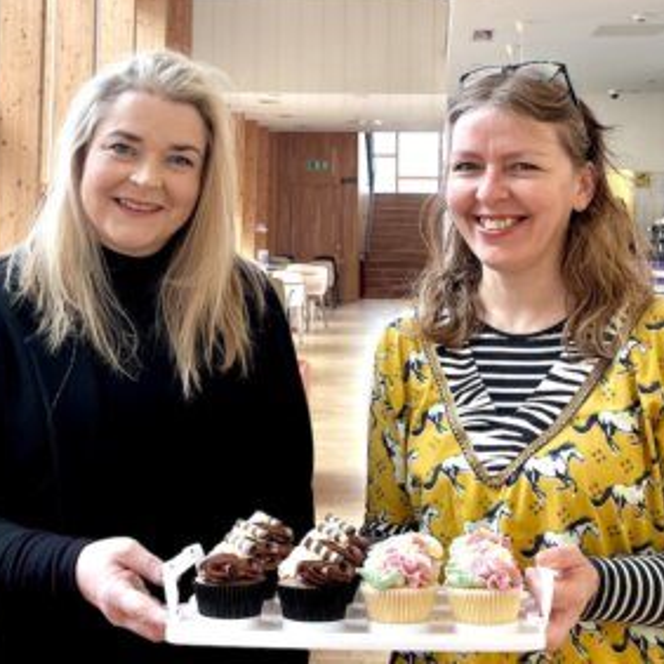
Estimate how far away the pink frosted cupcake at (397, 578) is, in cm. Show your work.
Edge pixels: (402, 533), (402, 624)
Real span ≈ 11.5 cm
Span in pixels = 624 - 533 = 91 px
Focal length ≈ 950 px
Depth = focal length · real span / span in pixels = 950 · 11.5 / 91 = 120.1 cm
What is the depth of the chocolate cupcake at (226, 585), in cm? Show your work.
Edge pixels: (193, 583), (268, 583)
Real span ≈ 9.3 cm
Span in pixels = 268 - 193 = 75 px
Depth = focal length · real span / span in pixels = 950 · 9.3 / 75 = 117.8 cm
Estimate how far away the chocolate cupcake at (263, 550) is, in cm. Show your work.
Edge pixels: (231, 530), (274, 594)
Real span ≈ 10.6 cm
Span in pixels = √((274 - 231)² + (594 - 530)²) = 77 px
Depth = focal length · real span / span in pixels = 950 · 10.6 / 77 = 130.8 cm
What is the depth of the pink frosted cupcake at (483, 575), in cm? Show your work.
Edge pixels: (483, 526), (483, 625)
Real span ≈ 12.0 cm
Span in pixels = 625 - 526 = 99 px
Depth = focal length · real span / span in pixels = 950 · 12.0 / 99 = 115.2 cm
